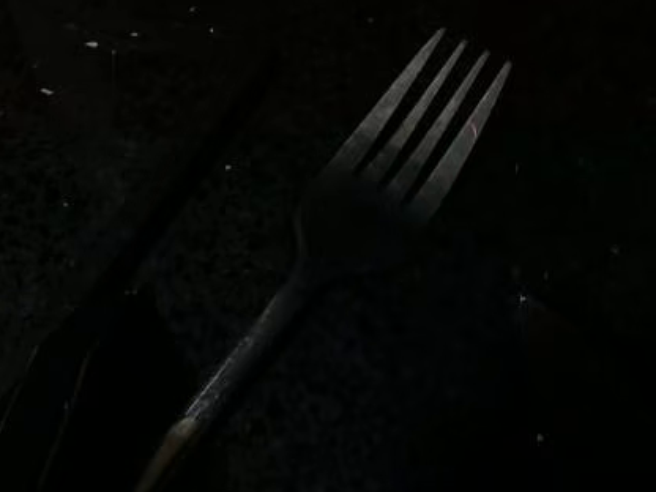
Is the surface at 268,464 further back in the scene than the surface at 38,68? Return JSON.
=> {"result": false}
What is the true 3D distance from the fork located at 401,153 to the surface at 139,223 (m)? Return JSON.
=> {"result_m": 0.055}
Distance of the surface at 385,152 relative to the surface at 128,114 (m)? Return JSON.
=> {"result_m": 0.055}
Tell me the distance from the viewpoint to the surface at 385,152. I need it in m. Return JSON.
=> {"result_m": 0.131}
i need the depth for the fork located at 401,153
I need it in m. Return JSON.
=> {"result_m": 0.133}
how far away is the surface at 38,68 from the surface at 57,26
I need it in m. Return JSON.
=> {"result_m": 0.013}
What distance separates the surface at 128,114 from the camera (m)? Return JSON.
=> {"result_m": 0.132}
